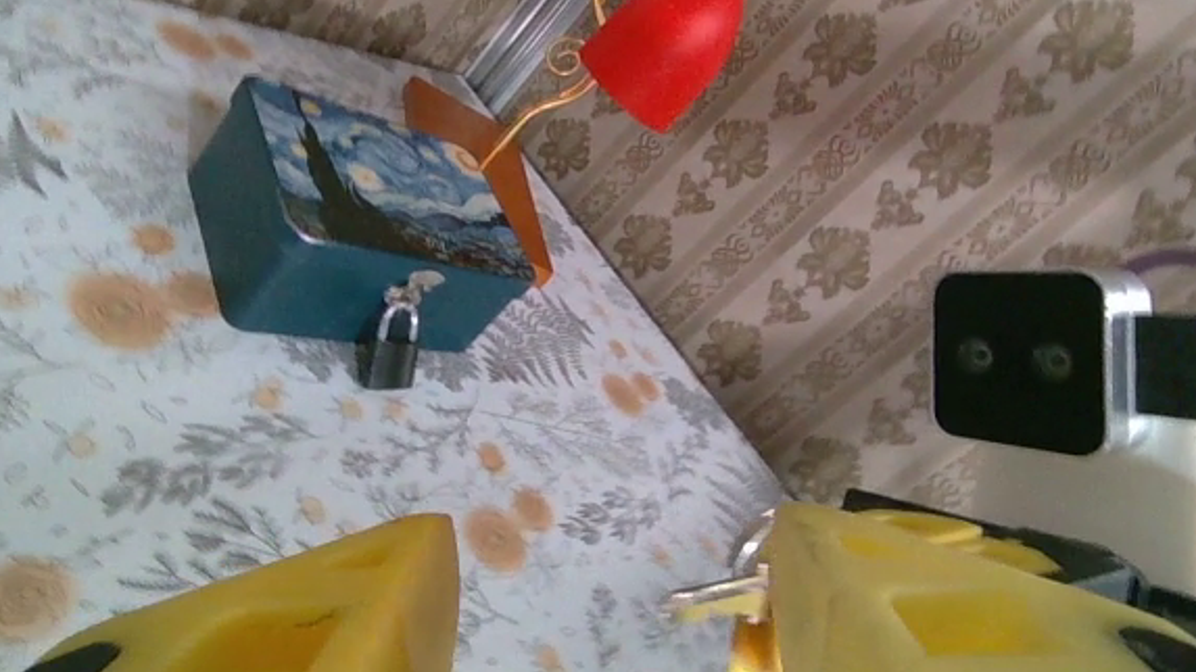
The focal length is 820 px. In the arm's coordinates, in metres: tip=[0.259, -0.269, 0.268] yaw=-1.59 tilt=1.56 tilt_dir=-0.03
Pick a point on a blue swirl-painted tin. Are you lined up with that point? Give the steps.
Blue swirl-painted tin: pixel (322, 220)
Spot straight below the gripper: below the image
Error right in the image ≈ -0.052 m
Error up in the image ≈ 0.298 m
Image right, in the arm's axes = (cos(yaw), sin(yaw)) = (cos(-1.59), sin(-1.59)) = (-0.019, -1.000)
Image up, in the arm's axes = (-sin(yaw), cos(yaw)) = (1.000, -0.019)
Move = error right × image right + error up × image up = -0.052 × (-0.019, -1.000) + 0.298 × (1.000, -0.019) = (0.299, 0.046) m
New position = tip + move = (0.259, -0.269) + (0.299, 0.046) = (0.558, -0.223) m
Length of the move = √(0.299² + 0.046²) = 0.303 m
Lined up (within 0.02 m)? 0.303 ≥ 0.02, so no
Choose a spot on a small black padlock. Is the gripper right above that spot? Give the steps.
Small black padlock: pixel (397, 343)
Spot straight below the gripper: below the image
Error right in the image ≈ 0.019 m
Error up in the image ≈ 0.313 m
Image right, in the arm's axes = (cos(yaw), sin(yaw)) = (cos(-1.59), sin(-1.59)) = (-0.019, -1.000)
Image up, in the arm's axes = (-sin(yaw), cos(yaw)) = (1.000, -0.019)
Move = error right × image right + error up × image up = 0.019 × (-0.019, -1.000) + 0.313 × (1.000, -0.019) = (0.313, -0.025) m
New position = tip + move = (0.259, -0.269) + (0.313, -0.025) = (0.572, -0.294) m
Length of the move = √(0.313² + (-0.025)²) = 0.314 m
Lined up (within 0.02 m)? 0.314 ≥ 0.02, so no
